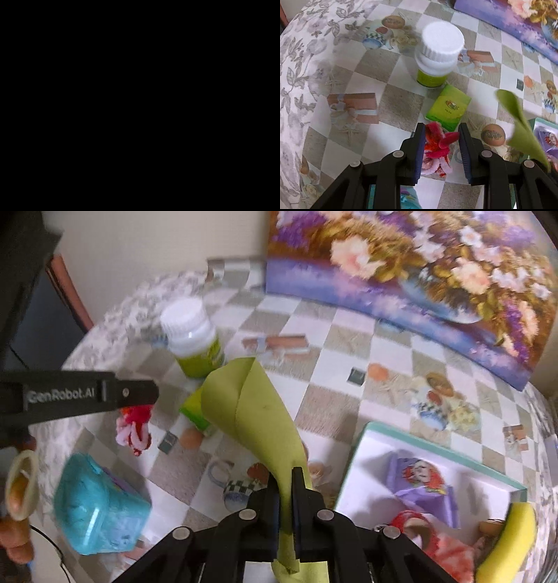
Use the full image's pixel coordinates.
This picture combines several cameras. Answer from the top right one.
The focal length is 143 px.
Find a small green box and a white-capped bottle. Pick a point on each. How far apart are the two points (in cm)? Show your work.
Small green box: pixel (448, 107), depth: about 20.7 cm
White-capped bottle: pixel (438, 51), depth: about 14.3 cm
Gap across the image: about 6.6 cm
Depth gap = 20.7 - 14.3 = 6.4 cm
Straight-line distance = sqrt(gap across the image^2 + depth gap^2) = sqrt(6.6^2 + 6.4^2) = 9.2 cm
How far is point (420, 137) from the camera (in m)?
0.096
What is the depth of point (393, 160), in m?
0.069
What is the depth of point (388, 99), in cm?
21.4
